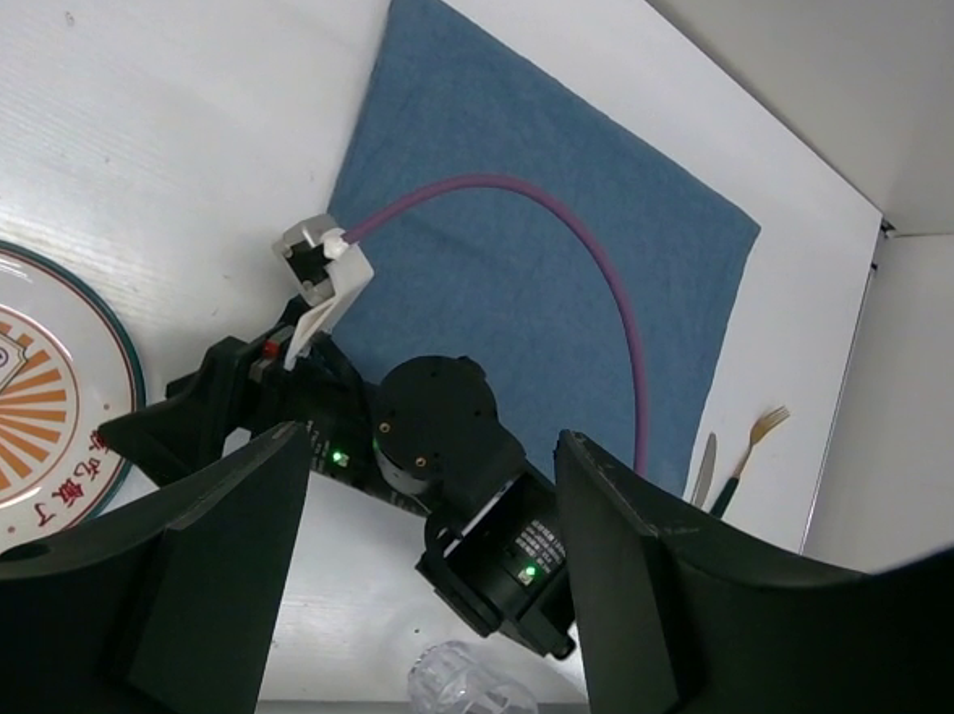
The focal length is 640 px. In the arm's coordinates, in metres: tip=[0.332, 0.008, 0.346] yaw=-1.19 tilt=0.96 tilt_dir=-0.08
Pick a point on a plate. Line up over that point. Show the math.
Plate: pixel (38, 363)
Spot straight below the gripper: (234, 382)
Error right in the image ≈ -0.086 m
Error up in the image ≈ 0.005 m
Image right, in the arm's axes = (cos(yaw), sin(yaw)) = (cos(-1.19), sin(-1.19)) = (0.372, -0.928)
Image up, in the arm's axes = (-sin(yaw), cos(yaw)) = (0.928, 0.372)
Move = error right · image right + error up · image up = -0.086 · (0.372, -0.928) + 0.005 · (0.928, 0.372) = (-0.027, 0.082) m
Goal = tip + move = (0.332, 0.008) + (-0.027, 0.082) = (0.305, 0.090) m
Length of the move = √((-0.027)² + 0.082²) = 0.086 m
Already lined up (within 0.02 m)? 0.086 ≥ 0.02, so no
